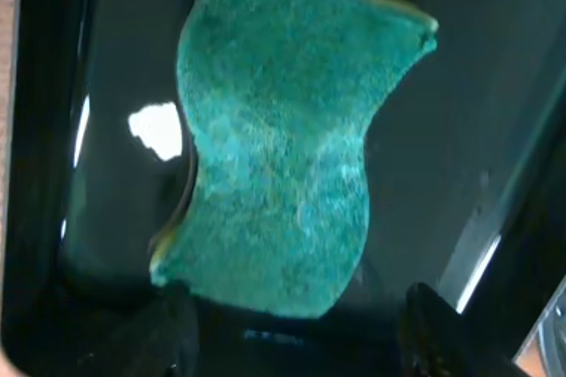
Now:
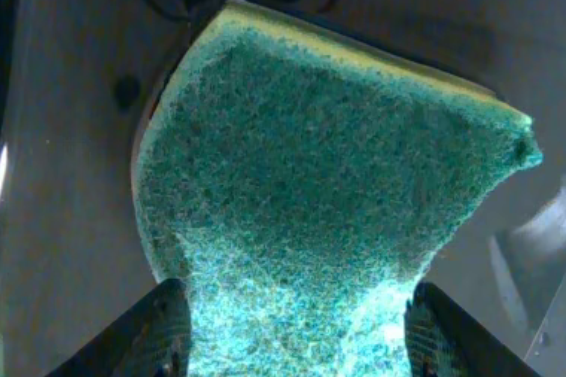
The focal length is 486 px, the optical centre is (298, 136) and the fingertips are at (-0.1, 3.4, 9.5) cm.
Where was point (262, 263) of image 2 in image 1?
[258, 111]
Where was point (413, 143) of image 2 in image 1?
[351, 34]
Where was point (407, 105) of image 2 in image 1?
[347, 9]
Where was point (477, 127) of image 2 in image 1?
[394, 24]
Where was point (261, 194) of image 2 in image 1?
[256, 65]
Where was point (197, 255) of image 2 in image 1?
[216, 108]
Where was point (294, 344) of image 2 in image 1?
[278, 167]
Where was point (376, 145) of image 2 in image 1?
[327, 34]
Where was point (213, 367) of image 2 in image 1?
[227, 190]
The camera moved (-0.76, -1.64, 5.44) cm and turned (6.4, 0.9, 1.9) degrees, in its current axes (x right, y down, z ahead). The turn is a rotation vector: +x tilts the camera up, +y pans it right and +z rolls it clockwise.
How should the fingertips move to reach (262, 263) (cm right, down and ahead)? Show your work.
Same point in image 1: (258, 111)
Lens distortion: small
Without the rotation = (258, 111) rotated by (-6.4, -0.9, -1.9) degrees = (250, 167)
Disparity in y = 167 − 263 = -96 px
Pixels from centre = 167 − 136 = 31 px
Depth = (focal length × move down − pixels from centre × move ahead) / disparity = (486 × (-1.64) − 31 × 5.44) / (-96) = (-797.04 − 168.64) / (-96) = -965.68 / (-96) = 10.1 cm
Right of the camera = (x − centre x) × depth / focal length = (262 − 298) × 10.1 / 486 = -0.7 cm
Down from the camera = (y − centre y) × depth / focal length = (263 − 136) × 10.1 / 486 = 2.6 cm
From the fingertips = (right, down, depth) − fingertips = (-0.7, 2.6, 10.1) − (-0.1, 3.4, 9.5) = (-0.6, -0.8, 0.6) cm
If I closed now, would that point be between the fingertips? maybe
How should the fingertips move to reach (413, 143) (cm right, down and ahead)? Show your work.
Same point in image 1: (351, 34)
Lens distortion: small
Without the rotation = (351, 34) rotated by (-6.4, -0.9, -1.9) degrees = (340, 88)
Disparity in x = 340 − 413 = -73 px
Pixels from centre = 340 − 298 = 42 px
Depth = (focal length × move right − pixels from centre × move ahead) / disparity = (486 × (-0.76) − 42 × 5.44) / (-73) = (-369.36 − 228.48) / (-73) = -597.84 / (-73) = 8.2 cm
Right of the camera = (x − centre x) × depth / focal length = (413 − 298) × 8.2 / 486 = 1.9 cm
Down from the camera = (y − centre y) × depth / focal length = (143 − 136) × 8.2 / 486 = 0.1 cm
From the fingertips = (right, down, depth) − fingertips = (1.9, 0.1, 8.2) − (-0.1, 3.4, 9.5) = (2.0, -3.3, -1.3) cm
If I closed now, would that point be between the fingertips? no
